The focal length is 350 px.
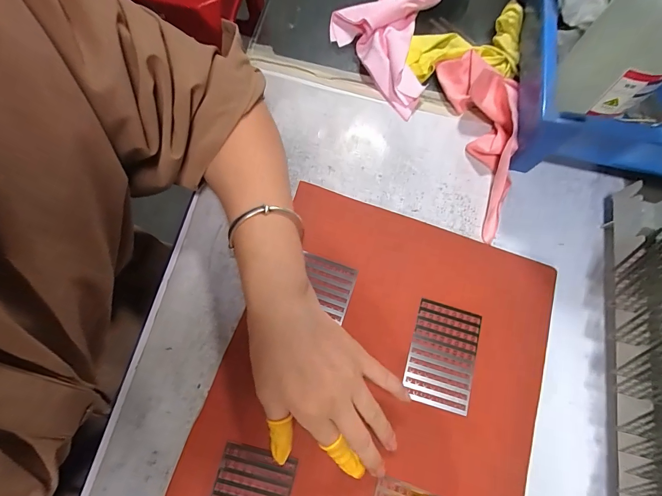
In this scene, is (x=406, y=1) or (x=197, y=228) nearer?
(x=197, y=228)

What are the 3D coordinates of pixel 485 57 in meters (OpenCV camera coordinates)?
(0.172, -0.213, 0.394)

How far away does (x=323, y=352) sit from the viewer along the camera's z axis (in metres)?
0.239

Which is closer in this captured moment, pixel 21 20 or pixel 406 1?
pixel 21 20

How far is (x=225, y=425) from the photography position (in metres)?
0.277

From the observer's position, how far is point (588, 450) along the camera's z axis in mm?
298

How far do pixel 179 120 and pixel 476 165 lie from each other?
0.289 m

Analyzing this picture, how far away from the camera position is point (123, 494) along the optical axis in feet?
0.863

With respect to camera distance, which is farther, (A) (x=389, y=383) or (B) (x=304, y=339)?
(A) (x=389, y=383)

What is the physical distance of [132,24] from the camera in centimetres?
21.1

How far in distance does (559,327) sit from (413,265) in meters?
0.146

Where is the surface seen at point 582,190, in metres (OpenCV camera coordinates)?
(0.266, -0.061, 0.374)

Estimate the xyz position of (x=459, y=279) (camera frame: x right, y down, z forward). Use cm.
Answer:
(11.7, 2.9, 32.2)

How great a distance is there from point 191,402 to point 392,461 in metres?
0.166

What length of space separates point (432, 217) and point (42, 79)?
0.303m

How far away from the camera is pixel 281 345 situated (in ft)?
0.769

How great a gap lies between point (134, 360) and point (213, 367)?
6.5cm

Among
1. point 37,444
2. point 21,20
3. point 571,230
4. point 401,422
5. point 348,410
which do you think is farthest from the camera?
point 571,230

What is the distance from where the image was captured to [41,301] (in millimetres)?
176

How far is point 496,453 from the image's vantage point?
289 millimetres

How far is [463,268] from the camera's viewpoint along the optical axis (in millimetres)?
326

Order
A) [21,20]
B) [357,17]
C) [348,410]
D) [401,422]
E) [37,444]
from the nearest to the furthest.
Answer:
[21,20] < [37,444] < [348,410] < [401,422] < [357,17]

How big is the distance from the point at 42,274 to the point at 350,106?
0.317m
